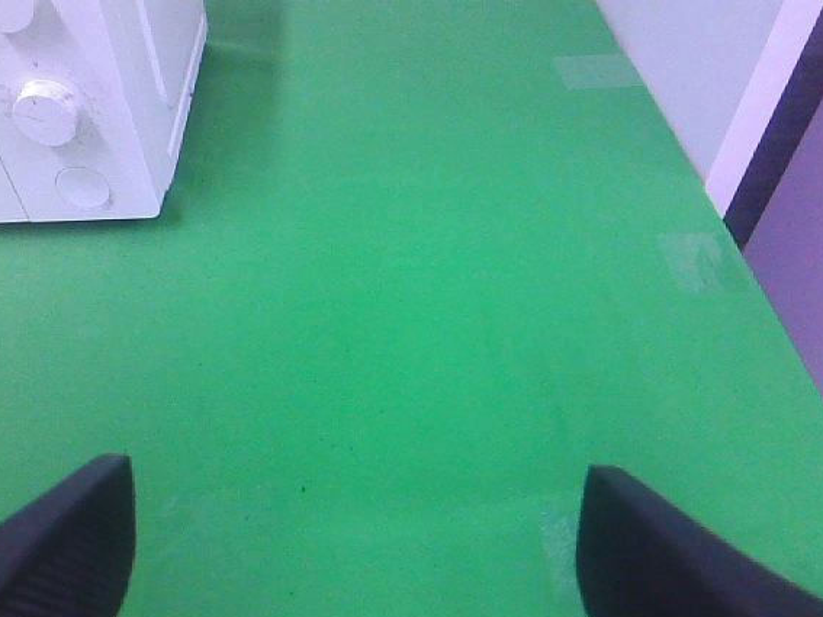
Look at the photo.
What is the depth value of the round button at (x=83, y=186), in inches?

19.5 inches

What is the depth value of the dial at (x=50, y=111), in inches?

17.1 inches

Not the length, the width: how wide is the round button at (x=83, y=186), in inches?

1.3 inches

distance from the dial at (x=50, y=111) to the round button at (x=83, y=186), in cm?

7.0 centimeters

